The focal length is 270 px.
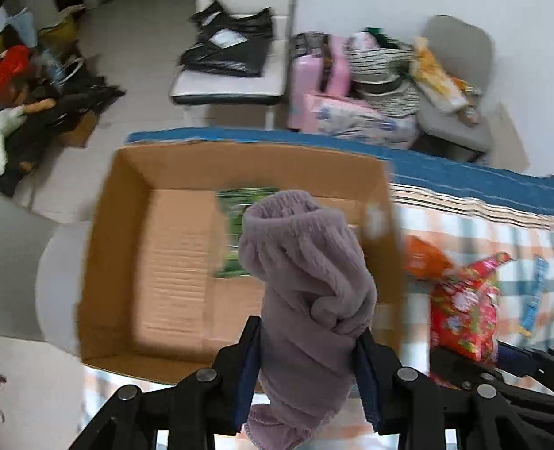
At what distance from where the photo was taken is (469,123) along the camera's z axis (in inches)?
33.57

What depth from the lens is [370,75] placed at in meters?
0.823

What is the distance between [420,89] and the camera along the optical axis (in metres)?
0.905

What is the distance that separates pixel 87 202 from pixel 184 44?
1.324 m

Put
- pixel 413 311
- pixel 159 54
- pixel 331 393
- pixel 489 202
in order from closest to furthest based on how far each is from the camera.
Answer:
pixel 331 393, pixel 413 311, pixel 489 202, pixel 159 54

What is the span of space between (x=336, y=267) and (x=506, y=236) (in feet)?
1.605

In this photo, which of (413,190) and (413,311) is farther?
(413,190)

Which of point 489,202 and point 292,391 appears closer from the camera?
point 292,391

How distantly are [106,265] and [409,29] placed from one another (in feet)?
4.189

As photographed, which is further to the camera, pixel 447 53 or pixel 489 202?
pixel 447 53

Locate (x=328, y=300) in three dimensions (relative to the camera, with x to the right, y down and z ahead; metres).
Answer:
(0.018, 0.027, 0.093)

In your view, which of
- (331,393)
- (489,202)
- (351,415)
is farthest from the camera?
(489,202)

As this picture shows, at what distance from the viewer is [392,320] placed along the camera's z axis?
9.65 inches

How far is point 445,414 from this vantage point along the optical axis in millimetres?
51

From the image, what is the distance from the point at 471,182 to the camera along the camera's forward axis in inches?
16.34

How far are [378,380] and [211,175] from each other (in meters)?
0.313

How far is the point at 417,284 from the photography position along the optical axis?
0.340 metres

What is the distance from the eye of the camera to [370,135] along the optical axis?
1024mm

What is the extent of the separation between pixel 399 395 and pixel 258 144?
269 millimetres

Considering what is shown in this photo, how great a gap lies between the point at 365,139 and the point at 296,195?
3.494 ft

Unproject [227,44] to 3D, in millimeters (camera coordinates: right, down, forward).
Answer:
(-204, -685, 857)

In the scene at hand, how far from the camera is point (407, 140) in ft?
3.318

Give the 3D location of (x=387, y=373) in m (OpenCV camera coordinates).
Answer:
(0.034, 0.047, 0.072)
